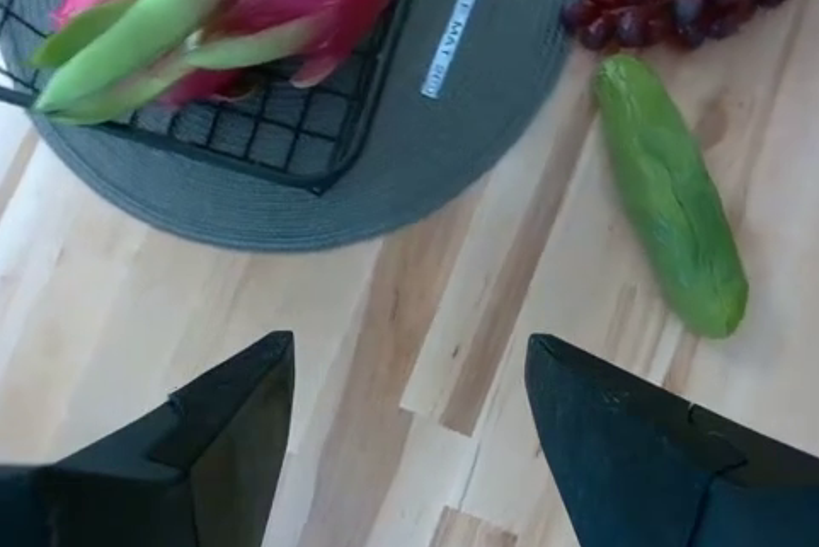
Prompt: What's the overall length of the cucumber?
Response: It comes to about 6.3 in.

